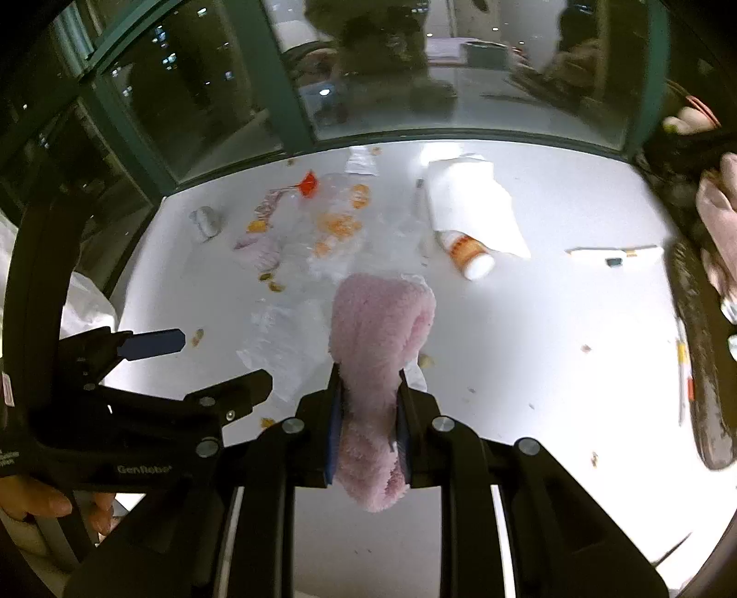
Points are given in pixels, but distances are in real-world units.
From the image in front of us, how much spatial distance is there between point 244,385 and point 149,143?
83.8 cm

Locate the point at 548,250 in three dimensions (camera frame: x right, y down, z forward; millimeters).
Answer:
(260, -78, 335)

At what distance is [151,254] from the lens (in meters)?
0.54

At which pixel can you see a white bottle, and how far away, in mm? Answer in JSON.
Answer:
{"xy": [468, 251], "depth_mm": 314}

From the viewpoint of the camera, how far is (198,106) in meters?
0.46

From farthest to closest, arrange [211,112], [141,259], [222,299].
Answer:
1. [141,259]
2. [211,112]
3. [222,299]

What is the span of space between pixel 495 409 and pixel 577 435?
0.350 feet

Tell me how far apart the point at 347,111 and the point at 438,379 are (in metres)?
0.55

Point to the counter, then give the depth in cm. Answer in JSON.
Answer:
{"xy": [553, 350], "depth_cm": 27.0}

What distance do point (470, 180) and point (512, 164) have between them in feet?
0.68

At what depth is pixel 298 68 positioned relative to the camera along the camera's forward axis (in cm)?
40.1

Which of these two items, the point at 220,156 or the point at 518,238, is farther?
the point at 220,156

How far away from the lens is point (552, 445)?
0.22 meters

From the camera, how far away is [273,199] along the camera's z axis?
0.49 m

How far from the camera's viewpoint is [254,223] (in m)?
0.47

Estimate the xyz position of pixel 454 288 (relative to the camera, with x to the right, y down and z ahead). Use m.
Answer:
(0.110, -0.020, 0.337)

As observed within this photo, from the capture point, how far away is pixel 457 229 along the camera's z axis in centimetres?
30.4

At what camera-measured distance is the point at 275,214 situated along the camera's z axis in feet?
1.59

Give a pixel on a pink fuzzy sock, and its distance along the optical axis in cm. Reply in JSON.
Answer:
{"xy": [380, 341], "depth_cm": 9.9}

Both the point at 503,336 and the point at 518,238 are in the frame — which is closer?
the point at 503,336
